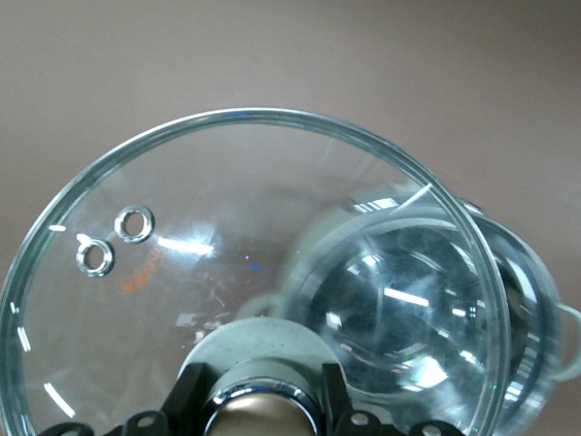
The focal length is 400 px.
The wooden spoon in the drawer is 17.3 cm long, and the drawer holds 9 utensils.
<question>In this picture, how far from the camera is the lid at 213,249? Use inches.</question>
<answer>8.4 inches.</answer>
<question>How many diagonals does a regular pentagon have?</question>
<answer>Five diagonals</answer>
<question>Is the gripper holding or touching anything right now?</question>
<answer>It appears to be holding a clear glass lid by its knob.</answer>
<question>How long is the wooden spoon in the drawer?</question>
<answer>The wooden spoon is 17.3 cm long.</answer>
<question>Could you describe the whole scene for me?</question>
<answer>A large round glass lid with a pale rim fills much of the view, with dark gripper parts around its knob at the bottom edge. Through the glass on the right, a shiny metal pot with a pale side handle sits on a plain brownish surface. Bright reflections of lights show on both the lid and the pot.</answer>
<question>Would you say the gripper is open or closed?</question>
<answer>Closed around the lid's knob</answer>
